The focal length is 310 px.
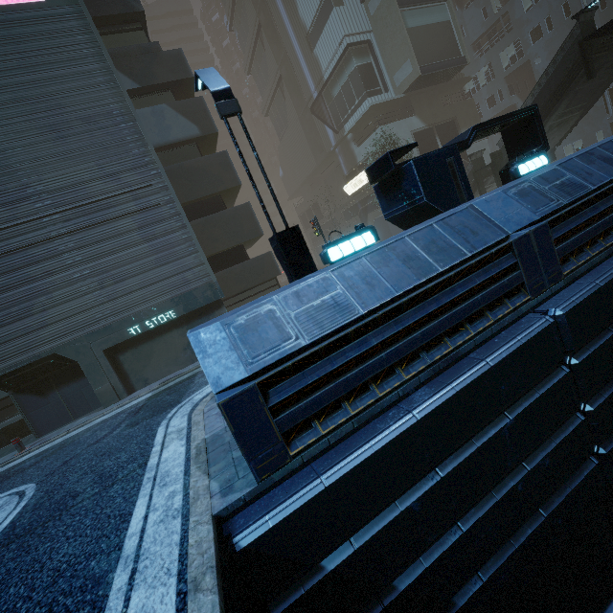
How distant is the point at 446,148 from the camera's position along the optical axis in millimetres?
7855

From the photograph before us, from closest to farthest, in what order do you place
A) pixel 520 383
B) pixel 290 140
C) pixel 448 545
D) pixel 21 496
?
1. pixel 448 545
2. pixel 520 383
3. pixel 21 496
4. pixel 290 140

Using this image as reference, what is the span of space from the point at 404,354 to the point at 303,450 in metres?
2.00

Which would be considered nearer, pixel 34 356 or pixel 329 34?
pixel 34 356

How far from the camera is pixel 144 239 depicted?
12.9 m

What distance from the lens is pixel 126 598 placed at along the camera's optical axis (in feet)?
9.86

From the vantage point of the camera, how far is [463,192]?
26.6ft

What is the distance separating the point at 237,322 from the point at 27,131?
1386cm

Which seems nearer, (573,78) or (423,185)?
(423,185)

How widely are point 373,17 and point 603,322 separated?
3223cm

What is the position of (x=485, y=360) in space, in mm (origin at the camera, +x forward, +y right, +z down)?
(4672, 2723, 825)

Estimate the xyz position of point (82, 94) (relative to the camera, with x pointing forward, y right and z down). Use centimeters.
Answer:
(1221, -891, -845)

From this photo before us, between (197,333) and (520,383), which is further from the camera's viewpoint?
(520,383)

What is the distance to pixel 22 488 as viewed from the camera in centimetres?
746

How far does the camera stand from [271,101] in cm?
4128

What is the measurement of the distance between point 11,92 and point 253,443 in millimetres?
16104

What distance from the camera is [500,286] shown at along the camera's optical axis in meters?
5.29

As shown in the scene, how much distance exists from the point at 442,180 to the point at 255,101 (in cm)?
8397

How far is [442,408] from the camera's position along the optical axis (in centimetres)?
428

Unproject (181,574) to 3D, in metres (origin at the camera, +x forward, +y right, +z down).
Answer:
(3.04, -1.24, 2.65)

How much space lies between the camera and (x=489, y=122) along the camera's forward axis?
8.80 metres

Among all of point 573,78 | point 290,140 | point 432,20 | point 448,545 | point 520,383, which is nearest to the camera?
point 448,545

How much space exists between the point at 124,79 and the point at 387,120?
23022 millimetres
